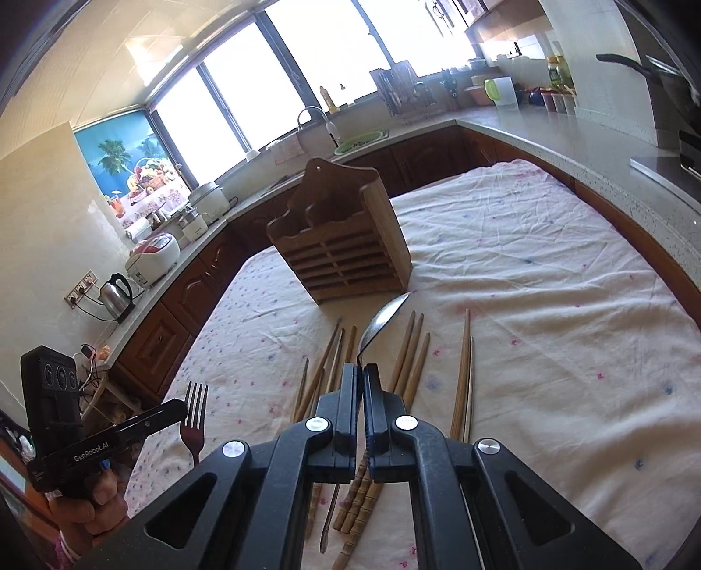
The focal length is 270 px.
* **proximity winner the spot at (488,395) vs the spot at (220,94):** The spot at (488,395).
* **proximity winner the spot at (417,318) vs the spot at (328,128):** The spot at (417,318).
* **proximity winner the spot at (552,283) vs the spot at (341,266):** The spot at (552,283).
